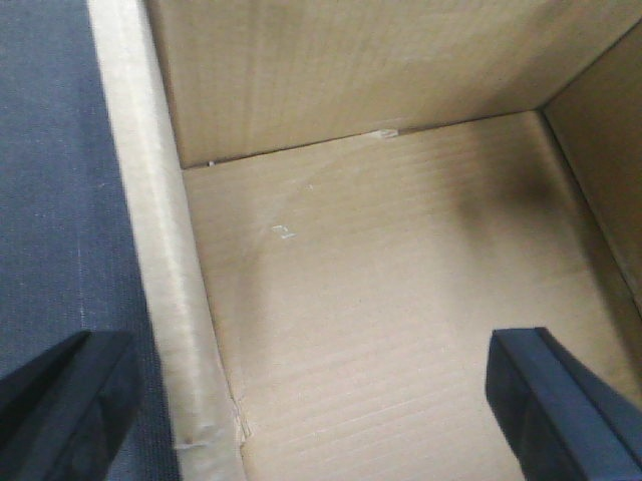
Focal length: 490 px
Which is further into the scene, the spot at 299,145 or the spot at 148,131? spot at 299,145
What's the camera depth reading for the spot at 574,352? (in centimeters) 31.6
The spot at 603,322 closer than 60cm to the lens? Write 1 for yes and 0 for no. 1
